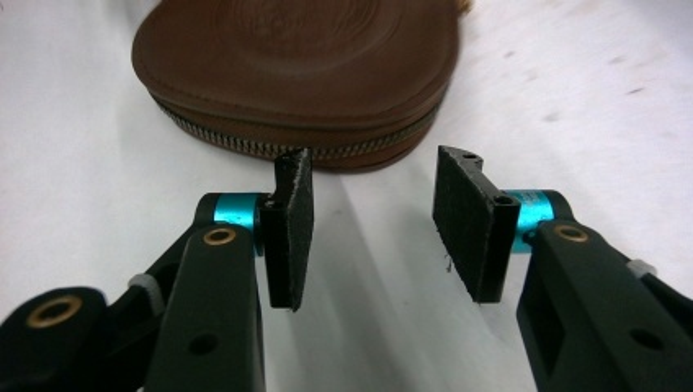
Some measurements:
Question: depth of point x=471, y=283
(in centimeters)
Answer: 8

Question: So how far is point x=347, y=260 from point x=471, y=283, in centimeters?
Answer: 4

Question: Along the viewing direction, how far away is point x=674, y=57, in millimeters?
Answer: 130

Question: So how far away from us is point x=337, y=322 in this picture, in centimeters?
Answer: 10

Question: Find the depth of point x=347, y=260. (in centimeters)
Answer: 11

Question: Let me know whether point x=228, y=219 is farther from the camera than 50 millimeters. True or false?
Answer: true

